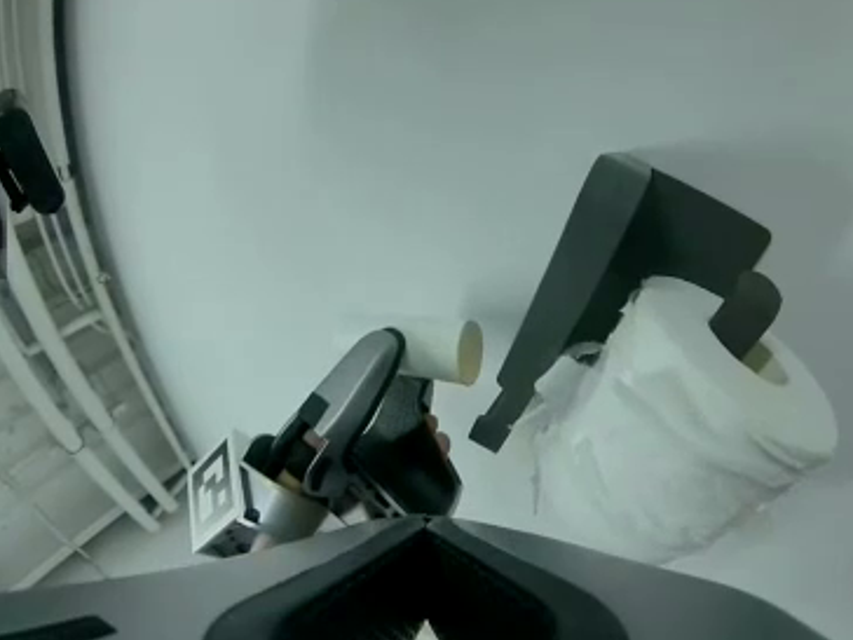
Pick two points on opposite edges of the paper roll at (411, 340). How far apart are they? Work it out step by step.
Actual span ≈ 3.5 cm
Edge pixels: (406, 373), (415, 318)
Apparent span = √((415 - 406)² + (373 - 318)²) = 56 px
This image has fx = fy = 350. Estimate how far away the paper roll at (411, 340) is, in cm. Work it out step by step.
Depth = focal length · actual span / apparent span = 350 · 3.5 / 56 = 21.9 cm
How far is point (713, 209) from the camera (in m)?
0.15
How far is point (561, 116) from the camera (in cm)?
17.6
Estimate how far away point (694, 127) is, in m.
0.14
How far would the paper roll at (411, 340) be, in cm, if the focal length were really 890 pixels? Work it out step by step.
Depth = focal length · actual span / apparent span = 890 · 3.5 / 56 = 55.6 cm
